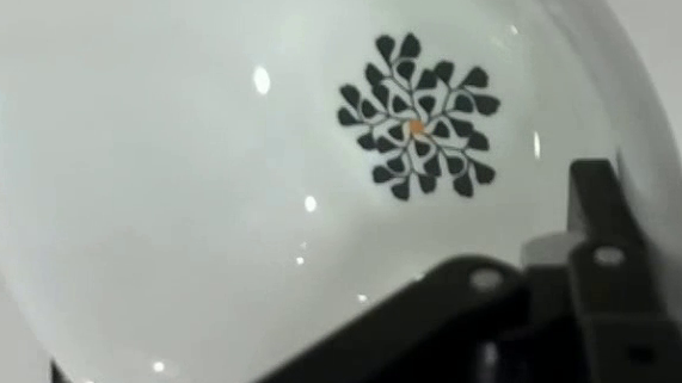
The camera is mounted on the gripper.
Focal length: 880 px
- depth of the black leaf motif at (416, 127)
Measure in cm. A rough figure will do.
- 20 cm
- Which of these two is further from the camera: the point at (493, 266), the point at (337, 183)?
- The point at (337, 183)
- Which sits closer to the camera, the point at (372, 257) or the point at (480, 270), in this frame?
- The point at (480, 270)
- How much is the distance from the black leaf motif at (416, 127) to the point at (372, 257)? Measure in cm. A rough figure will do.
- 3 cm
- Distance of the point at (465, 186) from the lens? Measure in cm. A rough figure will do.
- 21 cm
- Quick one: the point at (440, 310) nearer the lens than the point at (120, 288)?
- Yep
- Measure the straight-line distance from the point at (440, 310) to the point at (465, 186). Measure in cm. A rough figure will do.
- 10 cm
